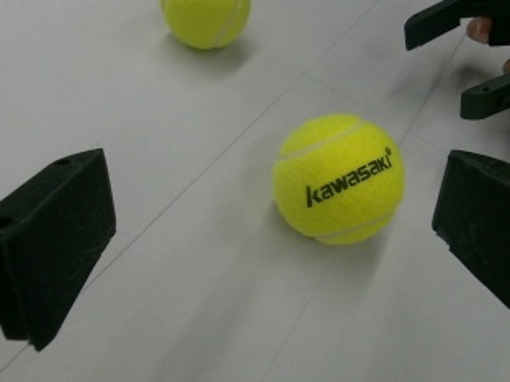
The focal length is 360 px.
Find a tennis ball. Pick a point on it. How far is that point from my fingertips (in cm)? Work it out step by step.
Where the fingertips would meet: at (267, 180), depth ≈ 10.8 cm
Tennis ball: at (339, 175), depth ≈ 15.6 cm
Ahead = object depth − fingertip depth = 15.6 − 10.8 = 4.8 cm
Right of the fingertips ≈ 3.4 cm
Down from the fingertips ≈ -0.4 cm
Total distance = √(ahead² + right² + down²) = √(4.8² + 3.4² + (-0.4)²) = 5.9 cm
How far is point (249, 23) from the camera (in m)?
0.314
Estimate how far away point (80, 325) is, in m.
0.160
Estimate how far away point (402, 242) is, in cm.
21.2
